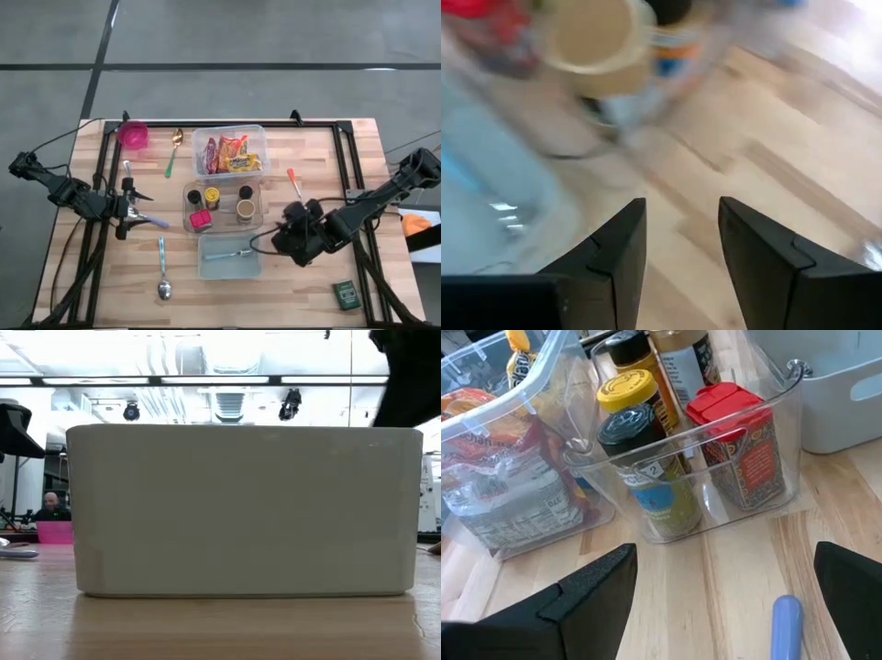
Straight-line range from the fingertips to the lavender utensil handle seen at x=787, y=623: 11cm.
